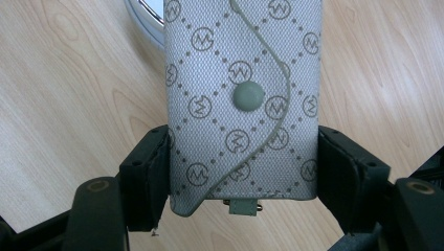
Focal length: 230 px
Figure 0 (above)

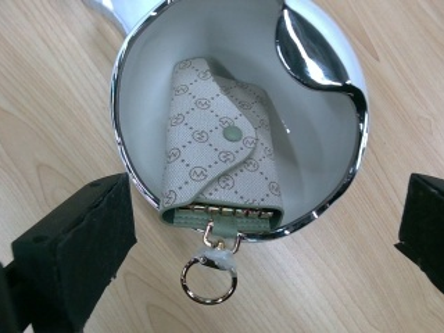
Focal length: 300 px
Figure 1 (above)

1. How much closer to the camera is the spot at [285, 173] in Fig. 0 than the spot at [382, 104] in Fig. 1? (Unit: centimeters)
17.8cm
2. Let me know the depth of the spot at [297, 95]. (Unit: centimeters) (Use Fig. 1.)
18.7cm
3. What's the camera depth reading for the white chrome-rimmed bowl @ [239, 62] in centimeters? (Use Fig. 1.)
19.7cm
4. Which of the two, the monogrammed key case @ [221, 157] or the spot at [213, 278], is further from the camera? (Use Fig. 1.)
the spot at [213, 278]
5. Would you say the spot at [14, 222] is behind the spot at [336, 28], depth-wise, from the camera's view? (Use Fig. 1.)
yes
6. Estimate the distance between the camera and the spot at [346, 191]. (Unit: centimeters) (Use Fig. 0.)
7.2cm
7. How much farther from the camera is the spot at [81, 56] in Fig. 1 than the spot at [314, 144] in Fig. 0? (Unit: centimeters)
14.3cm
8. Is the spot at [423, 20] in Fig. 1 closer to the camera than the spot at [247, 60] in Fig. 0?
no
